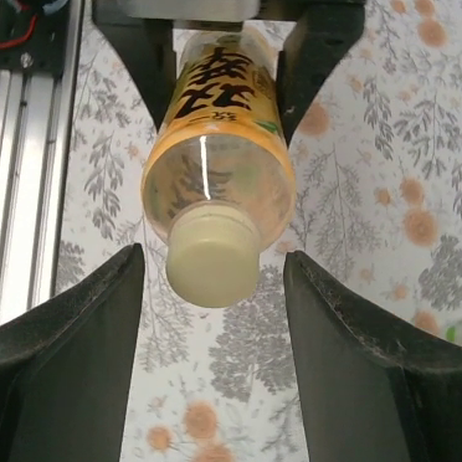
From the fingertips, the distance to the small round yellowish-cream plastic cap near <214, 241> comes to 0.6 centimetres.
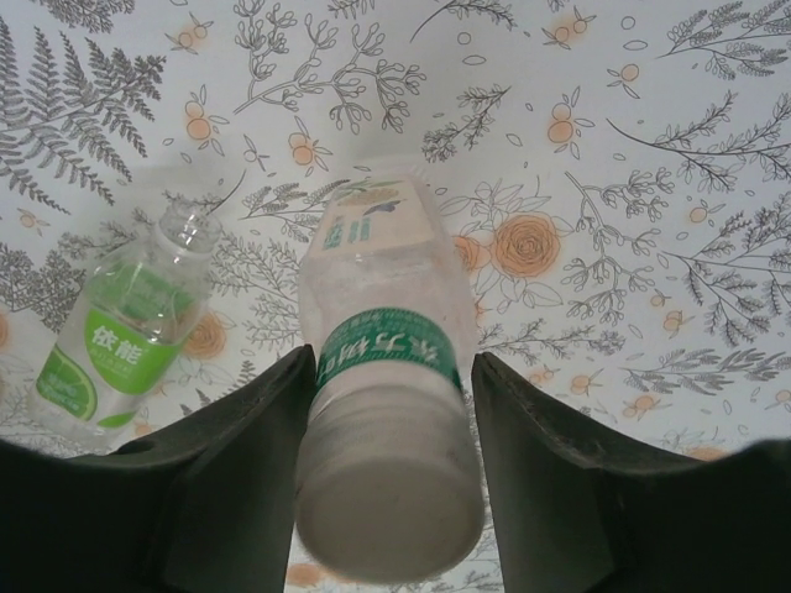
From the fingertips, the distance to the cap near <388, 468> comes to 5.7 centimetres.
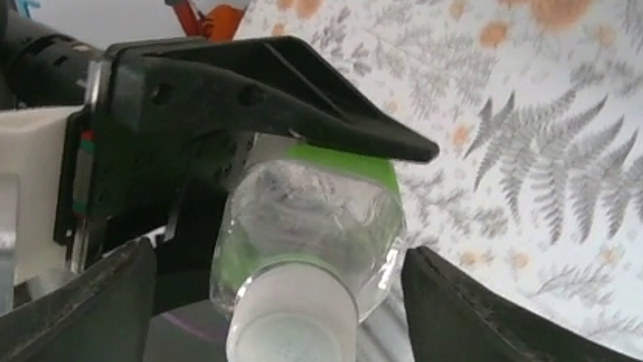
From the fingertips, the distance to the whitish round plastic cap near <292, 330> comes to 2.3 centimetres.
